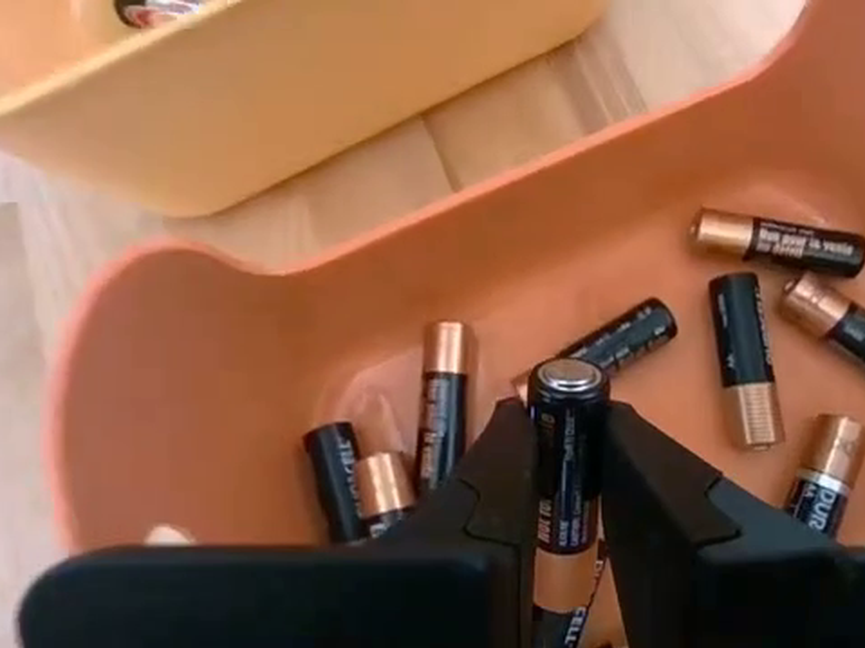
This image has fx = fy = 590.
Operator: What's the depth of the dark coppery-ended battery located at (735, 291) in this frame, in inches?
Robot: About 6 in
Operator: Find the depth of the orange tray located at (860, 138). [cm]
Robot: About 15 cm
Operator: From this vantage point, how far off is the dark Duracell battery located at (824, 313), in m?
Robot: About 0.16 m
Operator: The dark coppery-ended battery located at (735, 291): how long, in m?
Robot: About 0.05 m
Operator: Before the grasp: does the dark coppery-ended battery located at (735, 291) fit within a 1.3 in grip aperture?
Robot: Yes
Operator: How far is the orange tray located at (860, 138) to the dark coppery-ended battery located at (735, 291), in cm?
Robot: About 5 cm
